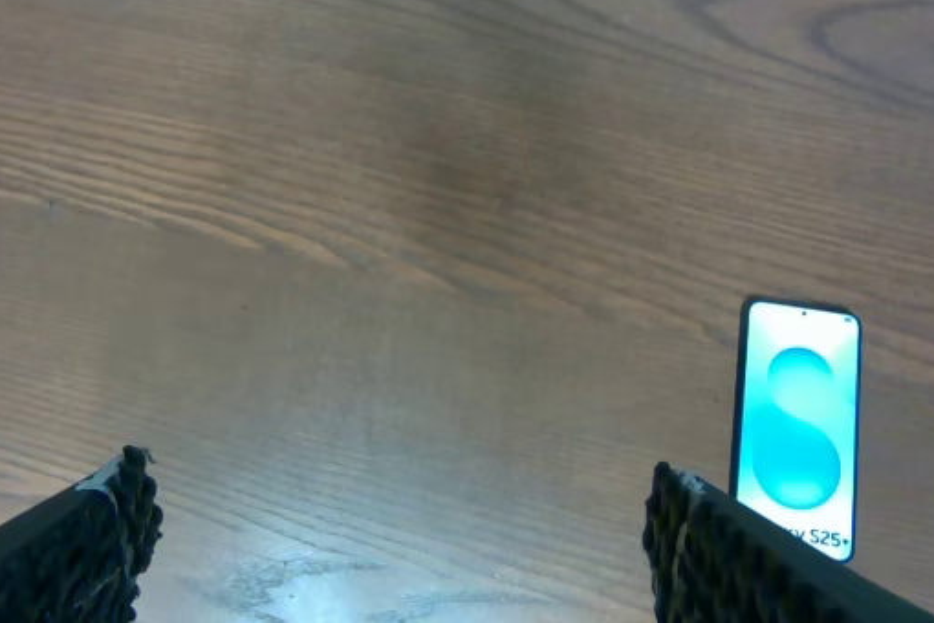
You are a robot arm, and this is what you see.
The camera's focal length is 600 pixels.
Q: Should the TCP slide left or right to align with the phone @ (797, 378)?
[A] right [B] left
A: A
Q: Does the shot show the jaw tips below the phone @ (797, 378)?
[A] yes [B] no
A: A
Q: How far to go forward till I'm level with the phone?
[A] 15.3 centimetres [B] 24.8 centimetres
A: B
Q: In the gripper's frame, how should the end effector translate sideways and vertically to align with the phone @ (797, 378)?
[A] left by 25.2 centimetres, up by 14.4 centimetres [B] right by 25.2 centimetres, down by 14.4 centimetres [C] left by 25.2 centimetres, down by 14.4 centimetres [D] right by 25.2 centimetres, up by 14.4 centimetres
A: B
